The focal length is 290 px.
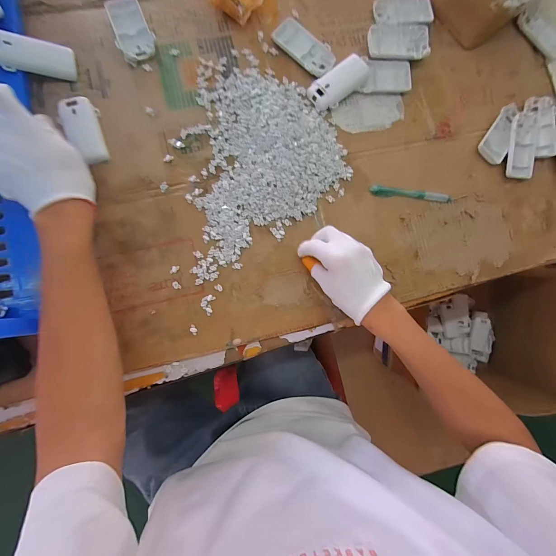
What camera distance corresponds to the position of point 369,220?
1.405ft

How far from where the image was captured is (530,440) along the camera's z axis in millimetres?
340

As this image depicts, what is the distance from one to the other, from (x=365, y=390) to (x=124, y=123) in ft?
2.467

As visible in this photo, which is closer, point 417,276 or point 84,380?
point 84,380

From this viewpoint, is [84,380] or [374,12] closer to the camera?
[84,380]

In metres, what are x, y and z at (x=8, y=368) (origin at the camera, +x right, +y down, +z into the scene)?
(-0.327, 0.110, 0.350)

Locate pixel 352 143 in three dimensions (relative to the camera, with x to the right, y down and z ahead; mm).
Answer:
(112, -202, 434)

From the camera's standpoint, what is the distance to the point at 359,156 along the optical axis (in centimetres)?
43.4

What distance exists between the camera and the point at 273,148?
0.393m

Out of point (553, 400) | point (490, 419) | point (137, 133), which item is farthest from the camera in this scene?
point (553, 400)

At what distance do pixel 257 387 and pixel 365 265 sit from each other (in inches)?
12.56

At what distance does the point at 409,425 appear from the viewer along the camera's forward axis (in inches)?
26.70

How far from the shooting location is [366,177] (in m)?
0.433

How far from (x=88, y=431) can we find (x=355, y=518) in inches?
10.31

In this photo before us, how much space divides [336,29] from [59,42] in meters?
0.400

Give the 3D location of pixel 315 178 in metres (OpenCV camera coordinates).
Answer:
(0.052, -0.140, 0.405)

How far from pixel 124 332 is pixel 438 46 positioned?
63.6cm

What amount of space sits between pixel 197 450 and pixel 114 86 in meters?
0.561

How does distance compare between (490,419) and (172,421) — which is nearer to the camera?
(490,419)

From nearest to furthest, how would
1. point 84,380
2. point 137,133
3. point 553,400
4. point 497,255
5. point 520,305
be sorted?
point 84,380, point 137,133, point 497,255, point 553,400, point 520,305

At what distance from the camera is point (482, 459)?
32.1cm

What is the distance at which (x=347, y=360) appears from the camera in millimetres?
771

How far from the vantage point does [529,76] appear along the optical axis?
0.464m
